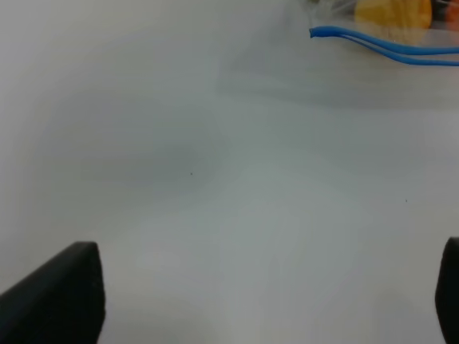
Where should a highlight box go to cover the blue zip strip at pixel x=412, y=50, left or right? Right
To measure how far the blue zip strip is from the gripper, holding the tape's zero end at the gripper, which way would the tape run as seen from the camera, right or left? Right
